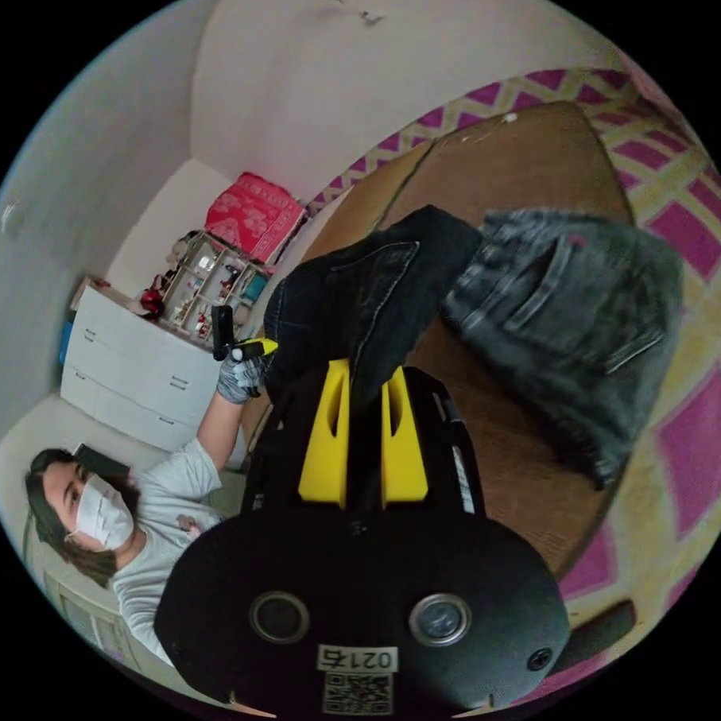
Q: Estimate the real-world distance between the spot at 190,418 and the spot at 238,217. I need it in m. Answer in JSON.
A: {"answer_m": 2.88}
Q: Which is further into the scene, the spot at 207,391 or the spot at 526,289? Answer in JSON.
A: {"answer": "spot at 207,391"}
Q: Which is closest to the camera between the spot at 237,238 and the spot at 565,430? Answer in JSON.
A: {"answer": "spot at 565,430"}
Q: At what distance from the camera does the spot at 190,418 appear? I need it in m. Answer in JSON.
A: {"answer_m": 2.70}
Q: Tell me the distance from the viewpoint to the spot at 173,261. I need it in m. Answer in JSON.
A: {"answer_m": 2.47}
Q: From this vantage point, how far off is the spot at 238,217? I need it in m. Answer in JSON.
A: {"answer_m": 2.49}
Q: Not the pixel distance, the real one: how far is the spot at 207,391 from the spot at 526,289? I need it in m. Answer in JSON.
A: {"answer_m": 3.52}
